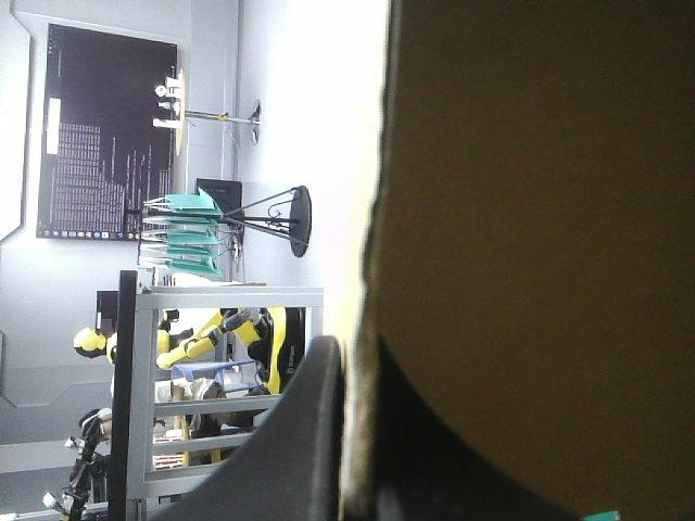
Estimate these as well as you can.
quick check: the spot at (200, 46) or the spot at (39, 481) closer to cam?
The spot at (39, 481).
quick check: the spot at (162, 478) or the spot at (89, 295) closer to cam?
The spot at (162, 478).
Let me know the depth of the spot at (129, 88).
5.98 m.
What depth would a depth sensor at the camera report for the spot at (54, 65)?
5.75 m.
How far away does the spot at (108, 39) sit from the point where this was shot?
5.97 m.
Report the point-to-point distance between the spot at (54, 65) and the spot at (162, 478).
5.14 m.
